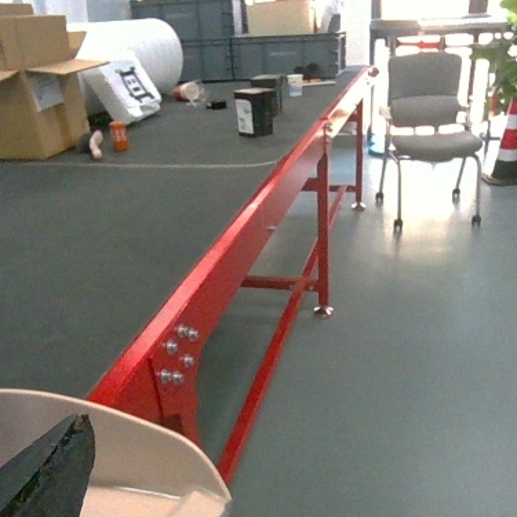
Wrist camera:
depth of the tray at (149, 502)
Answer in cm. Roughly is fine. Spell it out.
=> twenty-seven centimetres
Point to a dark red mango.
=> no dark red mango in this image
